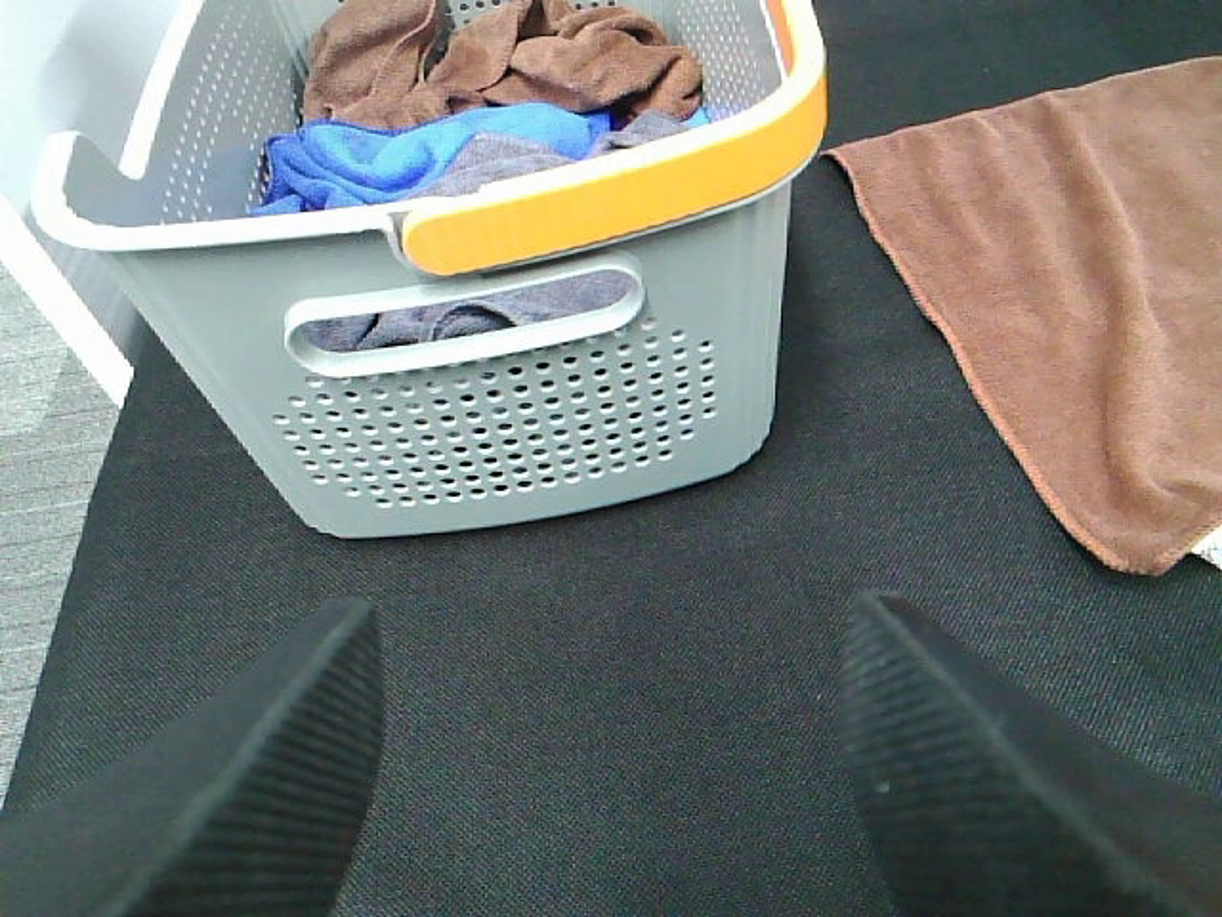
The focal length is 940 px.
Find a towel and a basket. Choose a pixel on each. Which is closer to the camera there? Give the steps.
Towel: at (562, 56), depth ~ 54.9 cm
Basket: at (631, 400), depth ~ 37.8 cm
Compare the depths: 37.8 < 54.9
Closer: basket
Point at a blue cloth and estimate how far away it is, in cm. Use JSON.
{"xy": [333, 163], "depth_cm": 48.9}
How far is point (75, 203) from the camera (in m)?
0.328
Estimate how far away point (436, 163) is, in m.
0.490
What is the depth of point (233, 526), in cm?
45.4
